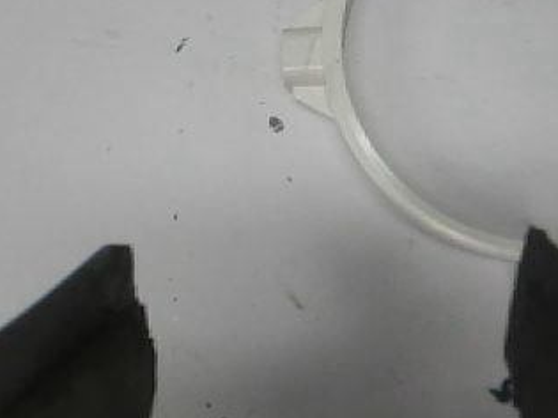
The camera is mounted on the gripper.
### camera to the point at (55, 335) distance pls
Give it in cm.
9.8 centimetres

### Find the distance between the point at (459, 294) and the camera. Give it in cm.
25.5 centimetres

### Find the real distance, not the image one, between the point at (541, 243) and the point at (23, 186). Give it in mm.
185 millimetres

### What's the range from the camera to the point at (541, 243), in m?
0.123 metres

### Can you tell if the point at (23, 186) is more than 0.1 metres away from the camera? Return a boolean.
true

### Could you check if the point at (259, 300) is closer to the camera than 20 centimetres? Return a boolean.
false

